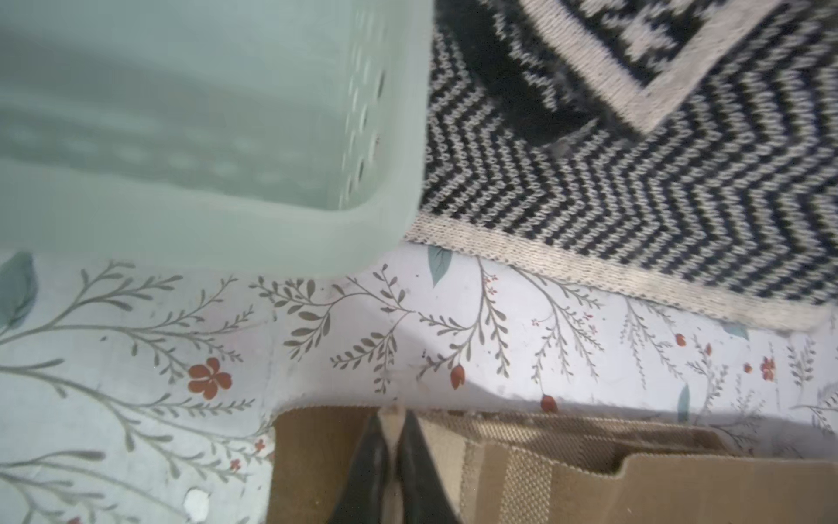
[INFO] the mint-green basket near (227, 236) L/R: Left
